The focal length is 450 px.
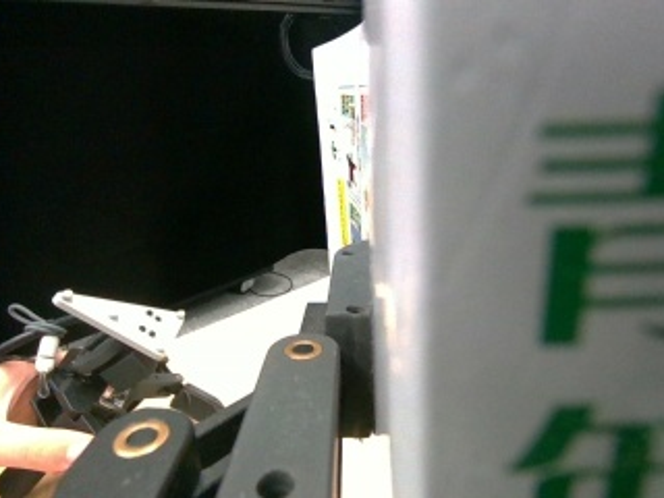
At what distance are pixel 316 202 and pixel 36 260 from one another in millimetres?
894

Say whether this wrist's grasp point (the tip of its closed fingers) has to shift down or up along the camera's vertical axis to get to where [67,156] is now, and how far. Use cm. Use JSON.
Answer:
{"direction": "up", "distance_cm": 24.0}

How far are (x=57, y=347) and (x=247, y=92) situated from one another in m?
1.242

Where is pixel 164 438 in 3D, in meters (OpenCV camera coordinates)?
(-0.023, 0.026, 0.064)

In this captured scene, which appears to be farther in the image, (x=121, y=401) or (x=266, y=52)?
(x=266, y=52)

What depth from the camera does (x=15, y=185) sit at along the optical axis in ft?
3.783

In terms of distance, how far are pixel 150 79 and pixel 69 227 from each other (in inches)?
17.63

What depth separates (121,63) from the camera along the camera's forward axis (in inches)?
46.83

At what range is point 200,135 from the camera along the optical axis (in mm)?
1385

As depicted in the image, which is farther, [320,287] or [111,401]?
[320,287]

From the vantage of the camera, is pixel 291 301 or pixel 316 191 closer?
pixel 291 301

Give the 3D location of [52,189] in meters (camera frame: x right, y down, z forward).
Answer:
(-0.704, -0.150, 1.204)

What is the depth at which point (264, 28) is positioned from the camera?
1384 millimetres

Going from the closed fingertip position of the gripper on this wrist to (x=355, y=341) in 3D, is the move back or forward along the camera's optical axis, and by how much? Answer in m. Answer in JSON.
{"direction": "back", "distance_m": 0.024}

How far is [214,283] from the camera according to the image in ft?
5.315

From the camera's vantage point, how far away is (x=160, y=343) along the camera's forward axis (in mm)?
308

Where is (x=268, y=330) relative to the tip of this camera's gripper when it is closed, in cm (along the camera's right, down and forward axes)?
(-9.1, 8.8, 41.9)

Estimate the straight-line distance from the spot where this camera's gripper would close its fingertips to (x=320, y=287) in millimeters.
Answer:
513

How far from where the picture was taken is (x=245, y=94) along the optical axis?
142.1 centimetres

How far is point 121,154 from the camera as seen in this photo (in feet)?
4.168

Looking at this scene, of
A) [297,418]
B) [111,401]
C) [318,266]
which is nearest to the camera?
[297,418]

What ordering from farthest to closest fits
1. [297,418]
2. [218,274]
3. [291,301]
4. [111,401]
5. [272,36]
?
[218,274]
[272,36]
[291,301]
[111,401]
[297,418]

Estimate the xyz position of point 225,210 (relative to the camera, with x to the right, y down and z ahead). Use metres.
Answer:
(-0.349, -0.127, 1.528)

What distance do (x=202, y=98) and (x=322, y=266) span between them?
81.2 cm

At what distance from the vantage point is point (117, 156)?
49.84 inches

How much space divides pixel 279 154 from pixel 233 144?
0.566 feet

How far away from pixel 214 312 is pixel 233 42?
0.949 m
